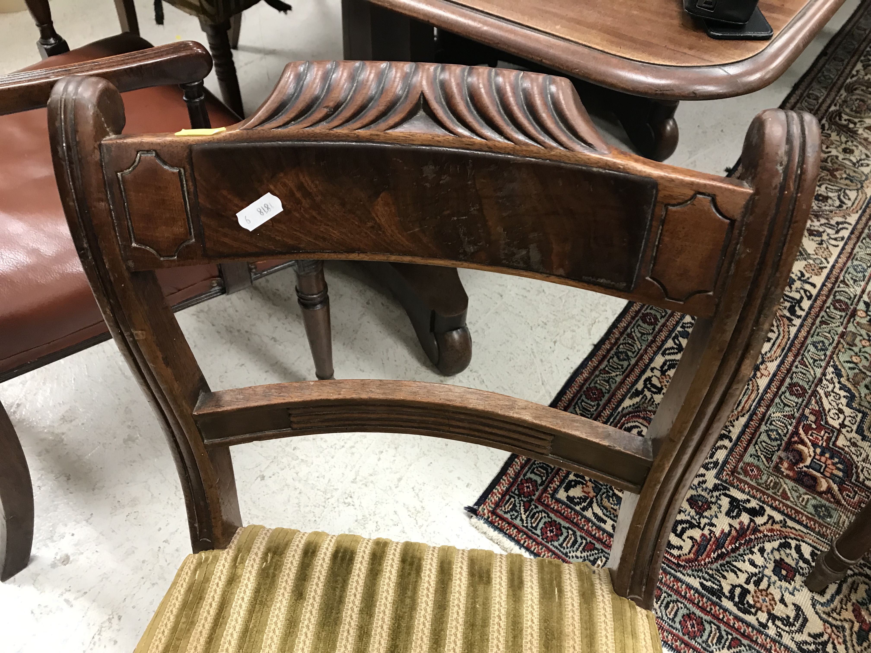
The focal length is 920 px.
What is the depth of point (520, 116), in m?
0.591
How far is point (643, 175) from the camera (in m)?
0.579
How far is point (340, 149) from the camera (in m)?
0.606
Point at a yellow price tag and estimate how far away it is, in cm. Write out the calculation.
Pixel: (200, 131)
Edges: (175, 133), (226, 130)
Apparent size = √((226 - 175)² + (133 - 130)²) = 51 px
Physical size ≈ 3.4 cm
Distance = focal length × physical size / apparent size = 920 × 3.4 / 51 = 61.3 cm
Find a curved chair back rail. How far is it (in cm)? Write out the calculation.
Pixel: (436, 213)
Edges: (70, 219), (781, 292)
Apparent size = √((781 - 70)² + (292 - 219)²) = 715 px
Physical size ≈ 47.7 cm
Distance = focal length × physical size / apparent size = 920 × 47.7 / 715 = 61.4 cm
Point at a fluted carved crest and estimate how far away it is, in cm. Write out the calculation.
Pixel: (429, 103)
Edges: (273, 92), (586, 113)
Apparent size = √((586 - 273)² + (113 - 92)²) = 314 px
Physical size ≈ 20.4 cm
Distance = focal length × physical size / apparent size = 920 × 20.4 / 314 = 59.8 cm
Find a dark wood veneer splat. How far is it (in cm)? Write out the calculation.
Pixel: (429, 208)
Edges: (199, 187), (645, 225)
Apparent size = √((645 - 199)² + (225 - 187)²) = 448 px
Physical size ≈ 30.1 cm
Distance = focal length × physical size / apparent size = 920 × 30.1 / 448 = 61.8 cm
